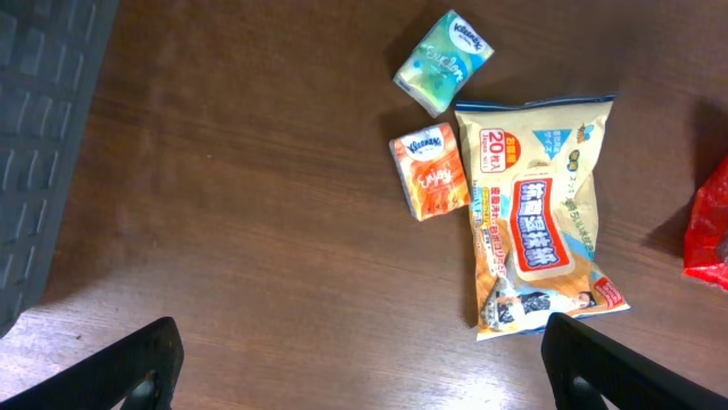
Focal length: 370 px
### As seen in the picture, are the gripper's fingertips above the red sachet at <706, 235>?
no

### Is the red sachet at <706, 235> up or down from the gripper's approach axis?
down

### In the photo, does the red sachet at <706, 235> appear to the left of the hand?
no

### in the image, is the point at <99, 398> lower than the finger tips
yes

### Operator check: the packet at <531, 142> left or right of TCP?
right

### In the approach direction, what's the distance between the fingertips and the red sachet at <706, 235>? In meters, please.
0.238

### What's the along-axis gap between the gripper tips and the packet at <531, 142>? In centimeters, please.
24.0

